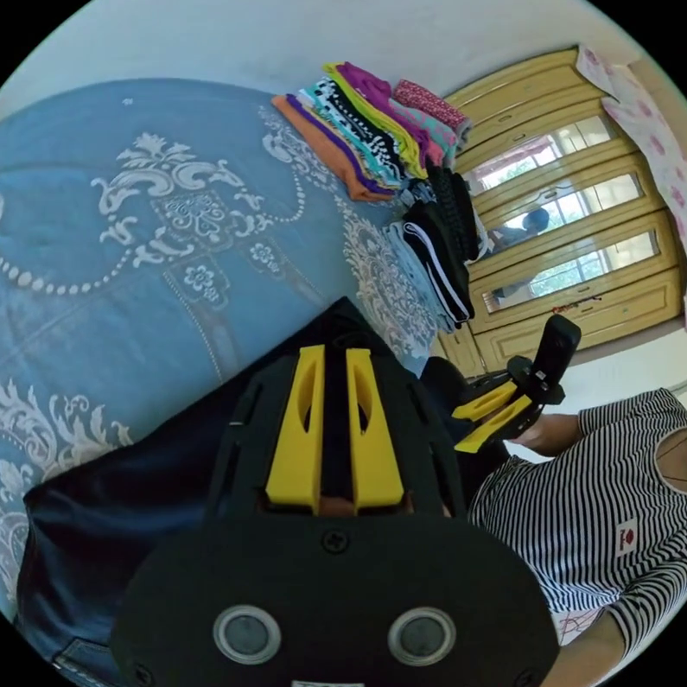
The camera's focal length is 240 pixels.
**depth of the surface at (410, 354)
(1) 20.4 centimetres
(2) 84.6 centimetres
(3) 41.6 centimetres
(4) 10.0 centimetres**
(2)

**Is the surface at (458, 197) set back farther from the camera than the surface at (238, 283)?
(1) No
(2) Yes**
(2)

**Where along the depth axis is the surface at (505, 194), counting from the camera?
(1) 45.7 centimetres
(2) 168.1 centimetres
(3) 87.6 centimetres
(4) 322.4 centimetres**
(2)

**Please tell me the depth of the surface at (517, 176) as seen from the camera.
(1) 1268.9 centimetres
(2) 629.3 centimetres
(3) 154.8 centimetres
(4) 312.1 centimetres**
(3)

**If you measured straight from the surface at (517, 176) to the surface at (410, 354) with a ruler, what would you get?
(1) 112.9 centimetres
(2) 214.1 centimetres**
(2)

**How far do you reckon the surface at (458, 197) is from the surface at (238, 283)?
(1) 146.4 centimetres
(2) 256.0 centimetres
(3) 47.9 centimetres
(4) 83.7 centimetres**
(1)

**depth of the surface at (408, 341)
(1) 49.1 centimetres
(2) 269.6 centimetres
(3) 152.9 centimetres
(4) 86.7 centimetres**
(4)

